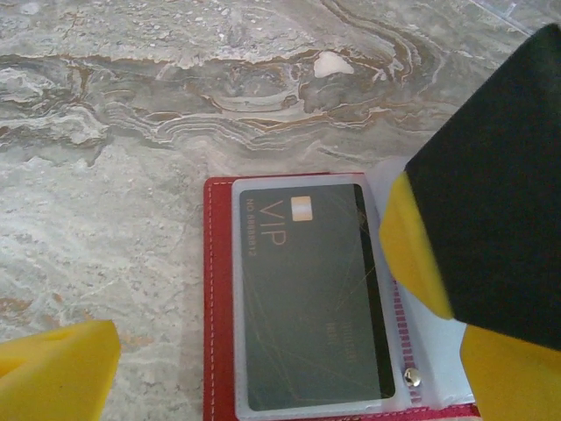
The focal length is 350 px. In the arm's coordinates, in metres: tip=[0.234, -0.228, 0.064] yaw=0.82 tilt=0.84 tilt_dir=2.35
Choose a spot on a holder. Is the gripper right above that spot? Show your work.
Holder: at (219, 289)
Where the gripper would land: (285, 344)
Error right in the image: about -0.027 m
Error up in the image: about 0.021 m
Image right, in the arm's axes = (cos(yaw), sin(yaw)) = (cos(0.82), sin(0.82)) = (0.682, 0.731)
Image up, in the arm's axes = (-sin(yaw), cos(yaw)) = (-0.731, 0.682)
Move = error right * image right + error up * image up = -0.027 * (0.682, 0.731) + 0.021 * (-0.731, 0.682) = (-0.034, -0.005) m
Target = tip + move = (0.234, -0.228) + (-0.034, -0.005) = (0.200, -0.233) m
Distance to move = sqrt((-0.034)^2 + (-0.005)^2) = 0.034 m
Lined up (within 0.02 m)? 0.034 >= 0.02, so no
